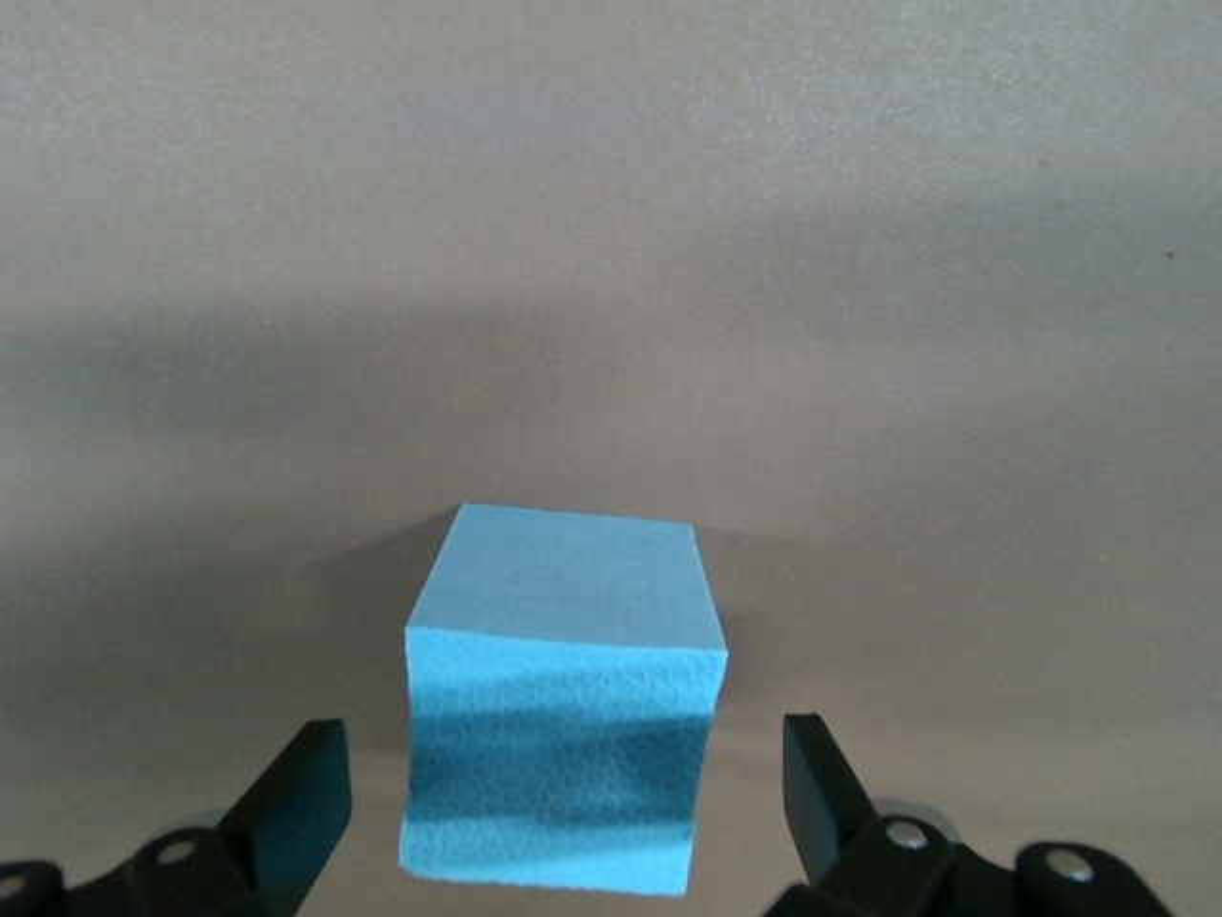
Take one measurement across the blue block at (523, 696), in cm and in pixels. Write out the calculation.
Actual size ~ 5.6 cm
Opposite edges: (410, 688), (713, 711)
Size in the image = sqrt((713 - 410)**2 + (711 - 688)**2) = 304 px
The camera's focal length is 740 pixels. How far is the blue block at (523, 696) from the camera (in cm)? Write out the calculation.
Distance from the camera = focal length * actual size / size in the image = 740 * 5.6 / 304 = 13.6 cm
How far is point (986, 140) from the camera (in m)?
0.17
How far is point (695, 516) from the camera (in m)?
0.20
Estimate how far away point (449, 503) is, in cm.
19.3
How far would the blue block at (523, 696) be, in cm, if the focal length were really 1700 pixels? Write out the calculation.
Distance from the camera = focal length * actual size / size in the image = 1700 * 5.6 / 304 = 31.3 cm
